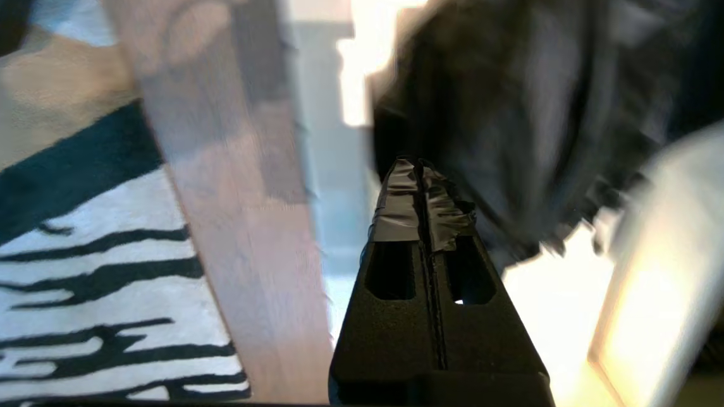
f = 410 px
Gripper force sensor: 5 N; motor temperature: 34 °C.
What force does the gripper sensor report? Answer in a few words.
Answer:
5 N
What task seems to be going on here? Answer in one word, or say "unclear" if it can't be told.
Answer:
Unclear
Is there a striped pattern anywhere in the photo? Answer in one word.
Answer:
Yes
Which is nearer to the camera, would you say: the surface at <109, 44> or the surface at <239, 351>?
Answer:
the surface at <109, 44>
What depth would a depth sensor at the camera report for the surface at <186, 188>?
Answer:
57.6 centimeters
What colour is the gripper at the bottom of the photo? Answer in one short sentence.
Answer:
The gripper is black.
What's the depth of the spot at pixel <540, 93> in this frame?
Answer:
15.0 centimeters
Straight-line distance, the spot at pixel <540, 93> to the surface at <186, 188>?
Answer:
52.8 centimeters
